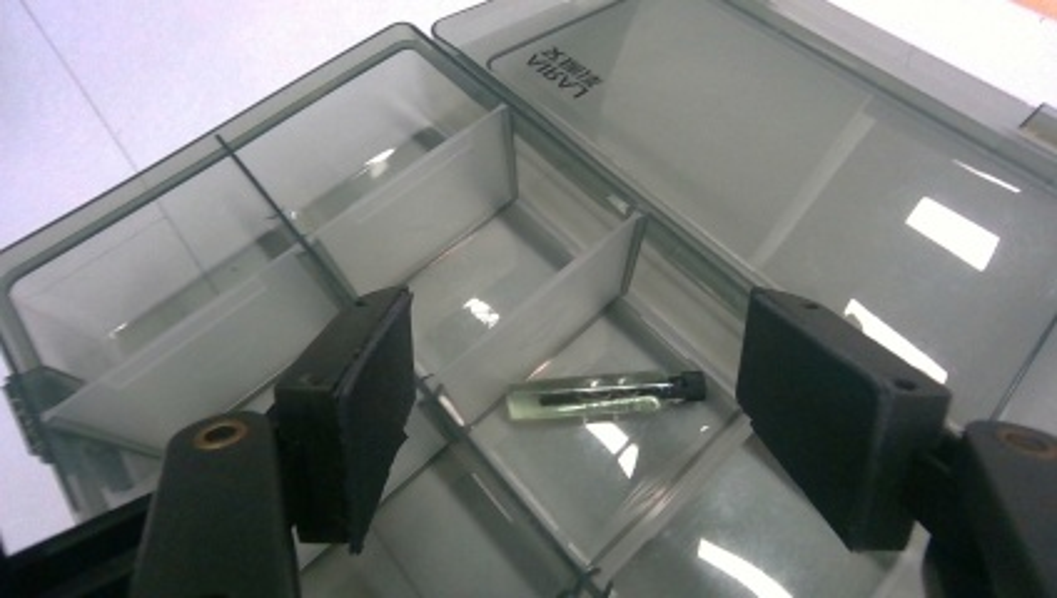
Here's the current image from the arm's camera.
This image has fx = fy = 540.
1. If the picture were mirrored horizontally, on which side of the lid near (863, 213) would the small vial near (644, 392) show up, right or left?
right
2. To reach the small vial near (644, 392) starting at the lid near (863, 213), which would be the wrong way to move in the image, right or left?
right
